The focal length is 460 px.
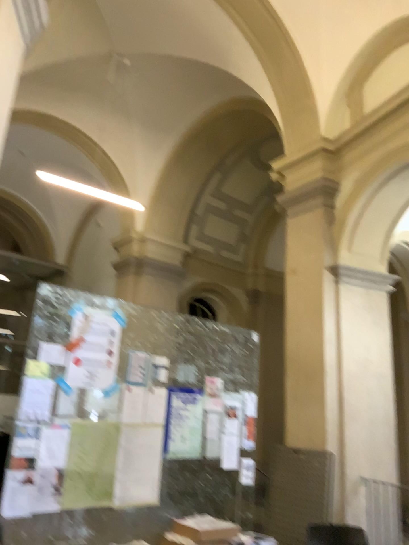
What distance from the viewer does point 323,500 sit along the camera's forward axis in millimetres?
3428

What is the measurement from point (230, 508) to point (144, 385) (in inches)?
54.8

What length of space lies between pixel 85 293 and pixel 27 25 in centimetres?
212

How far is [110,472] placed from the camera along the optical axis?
3600 millimetres

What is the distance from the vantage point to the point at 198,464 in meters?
4.19

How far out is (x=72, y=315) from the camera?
11.9 ft

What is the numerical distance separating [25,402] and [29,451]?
1.12 ft

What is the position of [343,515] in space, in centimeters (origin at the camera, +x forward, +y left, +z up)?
(331, -100, -177)

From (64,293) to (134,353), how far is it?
31.5 inches

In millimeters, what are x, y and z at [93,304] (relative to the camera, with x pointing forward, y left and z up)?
(3820, 934, -280)

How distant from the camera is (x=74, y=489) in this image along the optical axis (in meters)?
3.40

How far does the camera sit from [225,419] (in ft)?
14.8

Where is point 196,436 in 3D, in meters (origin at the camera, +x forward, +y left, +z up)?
(4.25, 0.09, -1.54)

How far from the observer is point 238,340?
4.81m

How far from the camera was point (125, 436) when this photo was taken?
12.3ft

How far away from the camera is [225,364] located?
4641 mm
